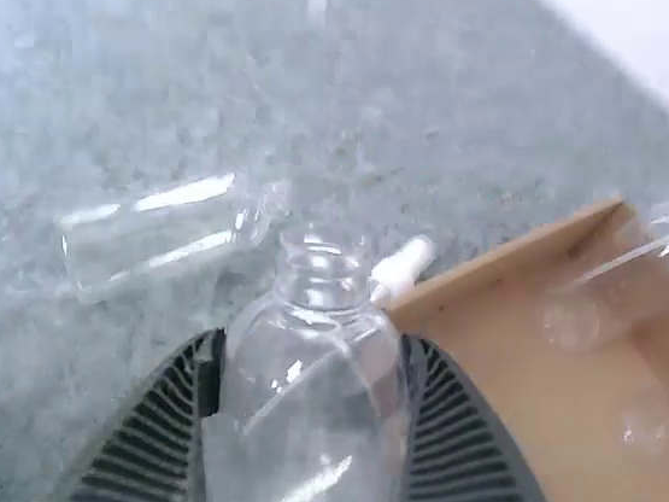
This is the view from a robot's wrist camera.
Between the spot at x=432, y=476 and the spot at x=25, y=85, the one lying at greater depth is the spot at x=25, y=85.
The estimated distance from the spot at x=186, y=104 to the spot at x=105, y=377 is 7 inches.
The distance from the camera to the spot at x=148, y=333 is 10 inches.
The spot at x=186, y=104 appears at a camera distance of 13 inches.
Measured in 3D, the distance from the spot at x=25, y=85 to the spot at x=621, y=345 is 15 inches.
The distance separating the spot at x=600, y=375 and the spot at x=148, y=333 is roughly 10 inches.
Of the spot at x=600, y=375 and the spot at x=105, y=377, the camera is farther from the spot at x=600, y=375.
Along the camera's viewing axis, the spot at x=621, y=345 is 13 inches out.
